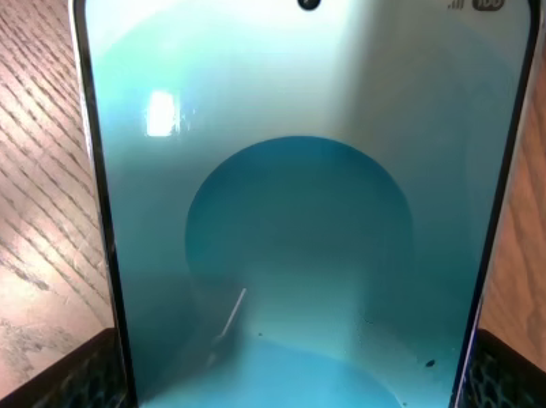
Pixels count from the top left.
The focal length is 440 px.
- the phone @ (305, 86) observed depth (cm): 6.8
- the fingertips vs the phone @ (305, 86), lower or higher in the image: lower
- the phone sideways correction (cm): right by 0.4
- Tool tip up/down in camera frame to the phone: up
